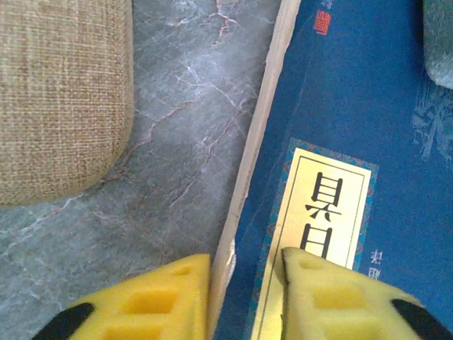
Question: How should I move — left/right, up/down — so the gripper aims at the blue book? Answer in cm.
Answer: 4.3 centimeters to the right and 1.8 centimeters up

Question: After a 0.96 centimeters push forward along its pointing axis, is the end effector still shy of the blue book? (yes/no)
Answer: Yes

